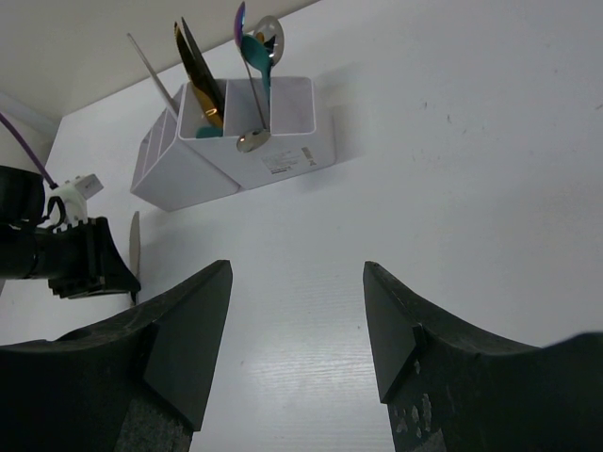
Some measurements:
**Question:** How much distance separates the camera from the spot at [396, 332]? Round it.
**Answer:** 0.09 metres

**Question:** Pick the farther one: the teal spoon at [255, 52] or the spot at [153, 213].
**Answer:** the spot at [153, 213]

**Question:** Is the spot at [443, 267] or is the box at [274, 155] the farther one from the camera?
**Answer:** the box at [274, 155]

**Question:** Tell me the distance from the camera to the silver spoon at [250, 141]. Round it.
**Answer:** 0.41 metres

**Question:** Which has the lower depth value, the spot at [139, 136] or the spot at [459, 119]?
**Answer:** the spot at [459, 119]

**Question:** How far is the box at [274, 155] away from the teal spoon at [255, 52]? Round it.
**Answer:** 0.12 metres

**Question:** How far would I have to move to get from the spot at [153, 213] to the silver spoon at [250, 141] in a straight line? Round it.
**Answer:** 0.28 metres

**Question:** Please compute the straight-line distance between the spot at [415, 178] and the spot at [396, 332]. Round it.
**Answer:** 0.36 metres

